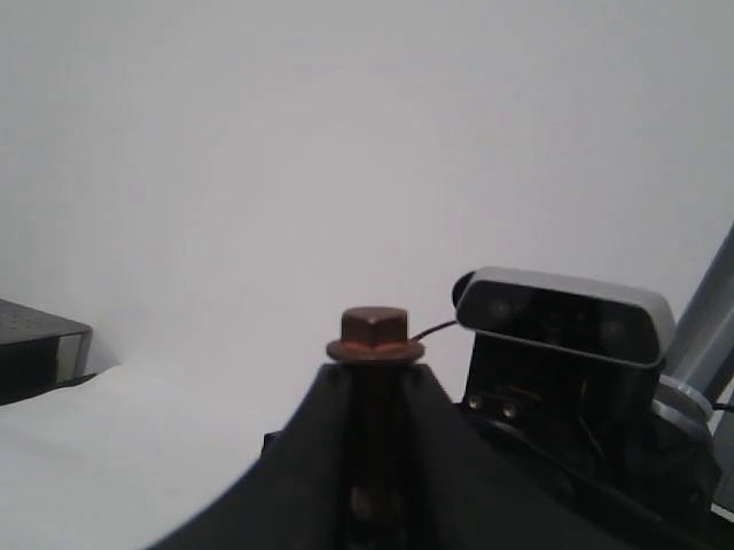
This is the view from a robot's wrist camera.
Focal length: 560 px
Query: nearer the camera? the spot at pixel (x=603, y=504) or the spot at pixel (x=556, y=42)
Result: The nearer one is the spot at pixel (x=603, y=504).
Query: What's the spatial distance between the spot at pixel (x=556, y=42) and the spot at pixel (x=603, y=504)? (Unit: centimetres)
Result: Close to 64.5 centimetres.
Query: What is the Euclidean distance between the spot at pixel (x=440, y=485) and the spot at pixel (x=202, y=186)? (Unit: centimetres)
Result: I get 75.0 centimetres.
Query: which is deeper the spot at pixel (x=440, y=485) or the spot at pixel (x=289, y=36)
Result: Probably the spot at pixel (x=289, y=36).
Query: Tell me which of the spot at pixel (x=327, y=430) and the spot at pixel (x=202, y=186) is more distant from the lens.
Result: Probably the spot at pixel (x=202, y=186).
Query: How far is the spot at pixel (x=164, y=169) from where the picture was taken? (Unit: centimetres)
Result: Its depth is about 78.5 centimetres.
Query: Taking depth into account, what's the distance between the spot at pixel (x=164, y=169) and the spot at pixel (x=289, y=36)? (Unit: centimetres)
Result: About 24.8 centimetres.
